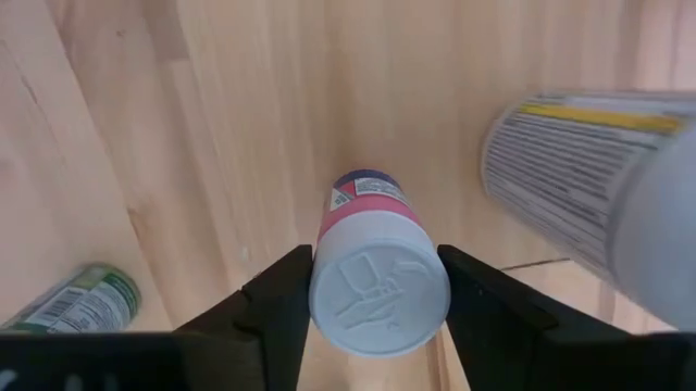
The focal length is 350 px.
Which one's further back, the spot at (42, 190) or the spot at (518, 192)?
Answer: the spot at (42, 190)
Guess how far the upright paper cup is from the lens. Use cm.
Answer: can't see any upright paper cup
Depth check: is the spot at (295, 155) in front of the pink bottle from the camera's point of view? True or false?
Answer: false
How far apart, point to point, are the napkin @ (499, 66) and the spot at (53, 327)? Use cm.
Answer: not in view
